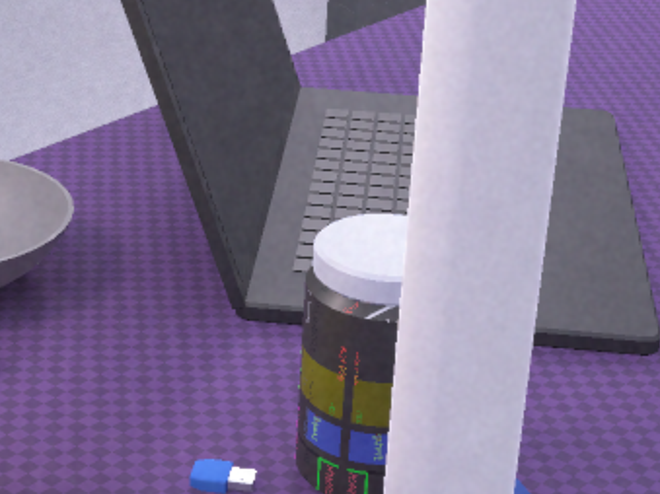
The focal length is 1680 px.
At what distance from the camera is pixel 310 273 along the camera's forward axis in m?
0.77

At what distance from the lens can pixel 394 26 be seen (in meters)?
1.43

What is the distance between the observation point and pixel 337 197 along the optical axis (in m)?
1.08

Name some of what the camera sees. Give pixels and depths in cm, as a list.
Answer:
- USB stick (220,477): 79.4 cm
- laptop (320,141): 116.0 cm

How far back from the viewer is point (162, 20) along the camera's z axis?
0.91m

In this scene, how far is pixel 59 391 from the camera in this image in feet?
2.85

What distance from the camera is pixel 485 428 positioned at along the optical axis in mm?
536

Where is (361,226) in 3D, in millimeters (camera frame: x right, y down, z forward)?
(14, -10, 780)

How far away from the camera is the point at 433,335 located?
0.52m

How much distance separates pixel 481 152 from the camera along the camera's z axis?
0.49 m

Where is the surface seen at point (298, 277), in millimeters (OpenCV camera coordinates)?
(-18, 17, 975)
